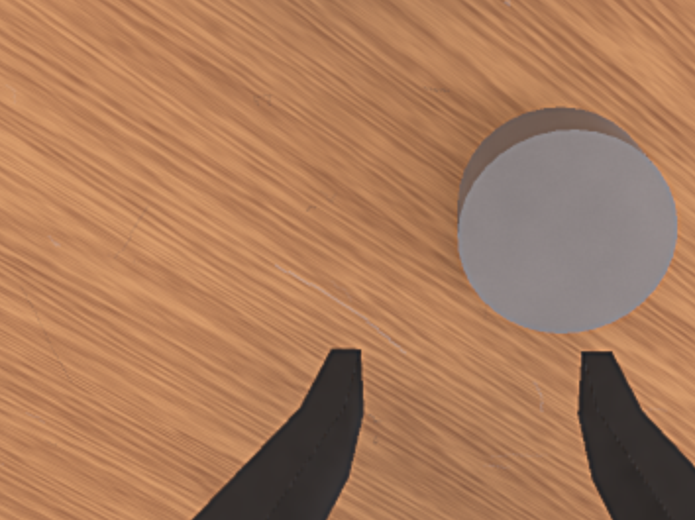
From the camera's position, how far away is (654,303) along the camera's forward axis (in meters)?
0.223

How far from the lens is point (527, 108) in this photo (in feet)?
0.673

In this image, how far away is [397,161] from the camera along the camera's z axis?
0.217 metres

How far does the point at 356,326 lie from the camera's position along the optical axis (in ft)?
0.788

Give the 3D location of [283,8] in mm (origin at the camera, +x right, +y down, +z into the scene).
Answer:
(-16, -67, 204)

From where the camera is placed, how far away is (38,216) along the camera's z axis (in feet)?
0.784

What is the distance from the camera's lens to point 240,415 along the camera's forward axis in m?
0.259

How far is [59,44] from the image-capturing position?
0.711 feet

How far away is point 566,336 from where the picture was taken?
0.760ft

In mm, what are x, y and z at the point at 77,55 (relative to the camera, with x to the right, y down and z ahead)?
(-72, -56, 217)

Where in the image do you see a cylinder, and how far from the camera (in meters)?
(564, 220), 0.190 meters
